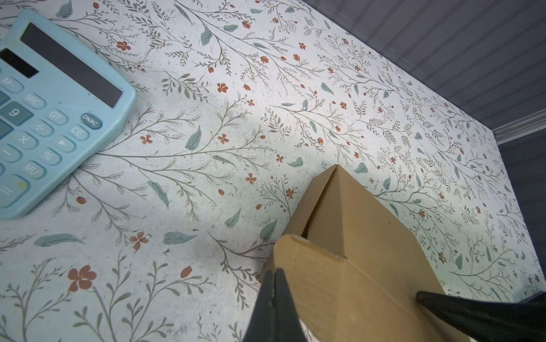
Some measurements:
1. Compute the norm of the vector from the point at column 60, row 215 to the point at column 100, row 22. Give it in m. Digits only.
0.228
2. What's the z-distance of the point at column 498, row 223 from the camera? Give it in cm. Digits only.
45.7
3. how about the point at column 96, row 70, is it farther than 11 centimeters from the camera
Yes.
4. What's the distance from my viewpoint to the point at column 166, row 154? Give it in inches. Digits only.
8.7
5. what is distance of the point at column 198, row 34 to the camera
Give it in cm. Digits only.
29.7
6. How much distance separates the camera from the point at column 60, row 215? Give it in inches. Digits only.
6.8
